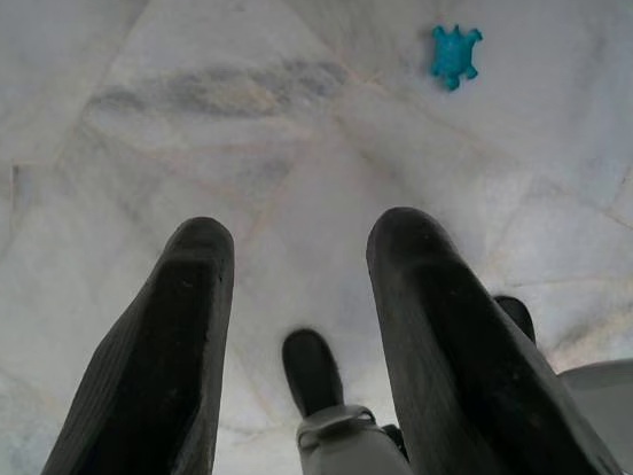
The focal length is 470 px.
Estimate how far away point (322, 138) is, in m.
0.665
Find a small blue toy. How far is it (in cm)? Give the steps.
Pixel: (453, 53)
Edge pixels: (455, 89), (457, 26)
Apparent size = √((457 - 455)² + (89 - 26)²) = 63 px
Actual size ≈ 8.7 cm
Depth = focal length × actual size / apparent size = 470 × 8.7 / 63 = 64.9 cm
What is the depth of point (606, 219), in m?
0.645
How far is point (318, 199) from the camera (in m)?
0.661
